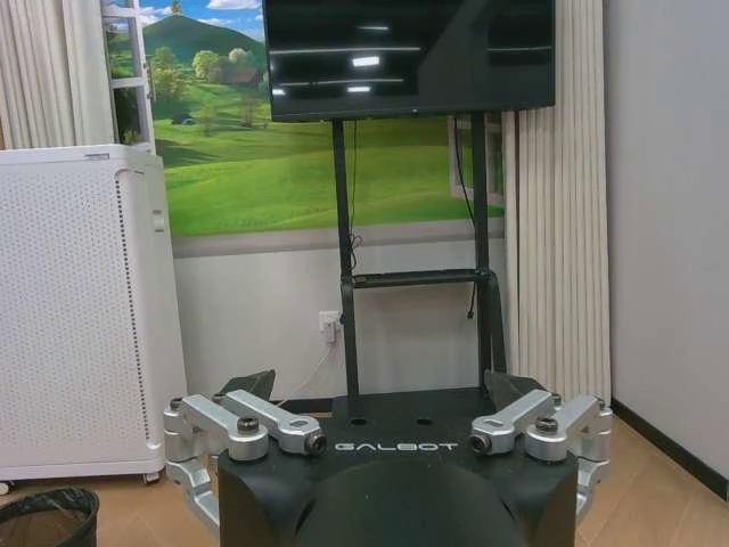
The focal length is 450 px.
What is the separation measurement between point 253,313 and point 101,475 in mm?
759

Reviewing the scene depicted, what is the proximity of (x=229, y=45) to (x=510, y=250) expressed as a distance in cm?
133.2

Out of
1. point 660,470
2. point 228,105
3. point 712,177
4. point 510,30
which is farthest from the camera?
point 228,105

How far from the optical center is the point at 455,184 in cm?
177.3

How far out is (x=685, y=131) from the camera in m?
1.264

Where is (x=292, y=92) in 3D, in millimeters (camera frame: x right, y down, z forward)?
(-223, -610, 1482)

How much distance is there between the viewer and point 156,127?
175.5 cm

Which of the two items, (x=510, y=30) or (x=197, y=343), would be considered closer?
(x=510, y=30)

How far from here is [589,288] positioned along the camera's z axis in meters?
1.671

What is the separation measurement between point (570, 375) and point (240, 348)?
1.319 m

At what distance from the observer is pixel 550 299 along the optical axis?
168.9cm

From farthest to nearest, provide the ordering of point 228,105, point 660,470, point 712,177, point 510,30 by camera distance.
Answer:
point 228,105
point 510,30
point 660,470
point 712,177

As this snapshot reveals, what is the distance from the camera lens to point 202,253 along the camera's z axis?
1.819 m

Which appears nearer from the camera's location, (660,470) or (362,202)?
(660,470)

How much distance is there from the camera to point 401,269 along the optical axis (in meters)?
1.821

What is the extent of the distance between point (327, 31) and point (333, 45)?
0.152 feet

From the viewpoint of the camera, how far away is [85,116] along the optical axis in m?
1.600

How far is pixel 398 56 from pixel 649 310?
1190 mm

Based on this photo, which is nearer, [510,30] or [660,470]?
[660,470]

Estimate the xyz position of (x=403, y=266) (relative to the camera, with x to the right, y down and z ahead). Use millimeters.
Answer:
(181, -42, 1819)

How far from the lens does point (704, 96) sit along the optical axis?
118.9cm

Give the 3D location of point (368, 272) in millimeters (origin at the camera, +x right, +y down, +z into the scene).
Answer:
(38, -14, 1821)

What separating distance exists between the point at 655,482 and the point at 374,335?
104.5cm
